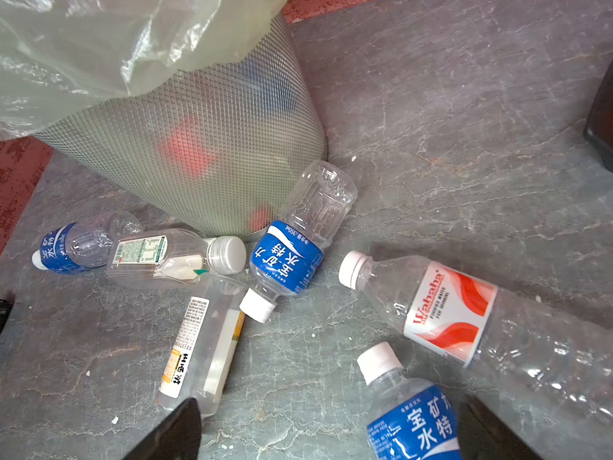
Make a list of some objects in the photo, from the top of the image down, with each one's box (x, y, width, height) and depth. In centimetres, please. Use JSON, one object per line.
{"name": "mesh trash can", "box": [36, 15, 290, 221], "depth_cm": 24.5}
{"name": "clear plastic bottle", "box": [240, 161, 117, 162], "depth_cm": 27.2}
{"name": "clear plastic bottle", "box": [31, 211, 112, 63], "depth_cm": 38.3}
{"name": "blue label plastic bottle", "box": [251, 221, 73, 73], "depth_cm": 27.2}
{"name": "blue label plastic bottle", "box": [38, 222, 53, 52], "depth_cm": 39.3}
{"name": "clear plastic bottle", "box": [105, 228, 142, 62], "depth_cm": 32.6}
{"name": "clear plastic bottle", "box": [156, 274, 92, 144], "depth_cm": 27.3}

